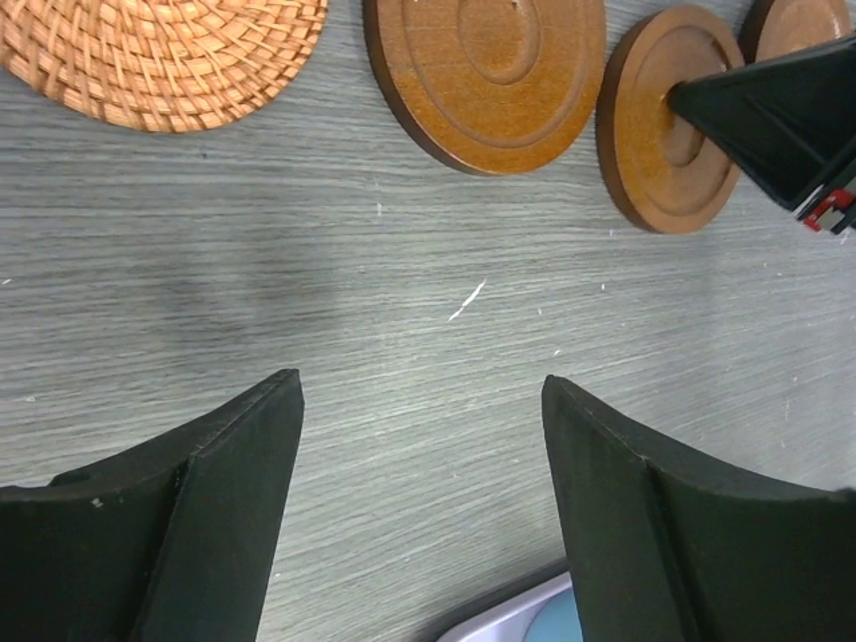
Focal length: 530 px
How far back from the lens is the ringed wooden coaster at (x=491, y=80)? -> The camera is 206 millimetres from the ringed wooden coaster at (x=491, y=80).
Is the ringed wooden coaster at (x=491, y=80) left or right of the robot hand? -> Right.
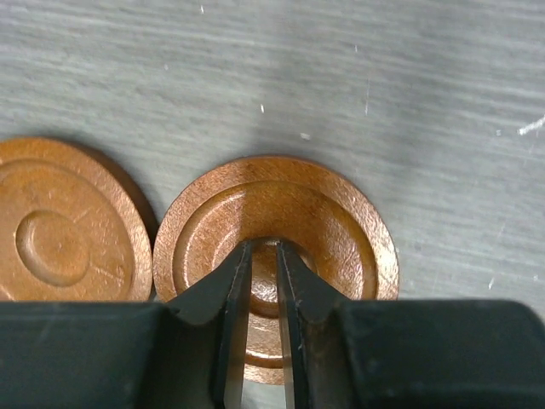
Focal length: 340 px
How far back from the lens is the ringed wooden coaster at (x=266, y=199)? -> The camera is 144 millimetres from the ringed wooden coaster at (x=266, y=199).
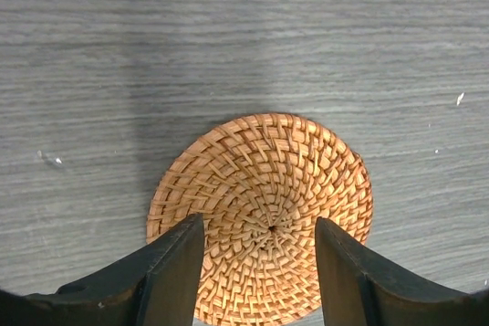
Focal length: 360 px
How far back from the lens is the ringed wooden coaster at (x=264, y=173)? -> The camera is 151 millimetres from the ringed wooden coaster at (x=264, y=173).
